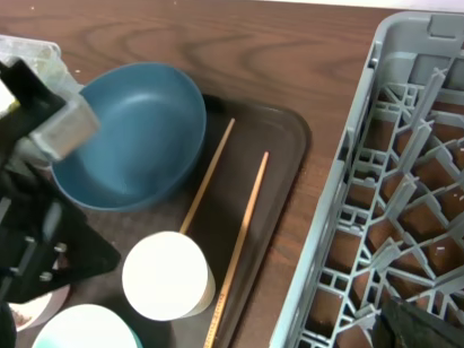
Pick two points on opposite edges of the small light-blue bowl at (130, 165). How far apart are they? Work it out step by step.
Physical size ≈ 19.3 cm
Opposite edges: (107, 209), (162, 64)
Size in pixels = √((162 - 107)² + (209 - 64)²) = 155 px
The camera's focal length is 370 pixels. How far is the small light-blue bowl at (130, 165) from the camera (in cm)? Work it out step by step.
Depth = focal length · physical size / size in pixels = 370 · 19.3 / 155 = 46.1 cm
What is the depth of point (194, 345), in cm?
36.6
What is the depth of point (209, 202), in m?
0.42
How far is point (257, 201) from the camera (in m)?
0.40
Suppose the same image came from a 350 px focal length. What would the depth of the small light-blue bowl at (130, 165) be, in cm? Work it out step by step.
Depth = focal length · physical size / size in pixels = 350 · 19.3 / 155 = 43.6 cm
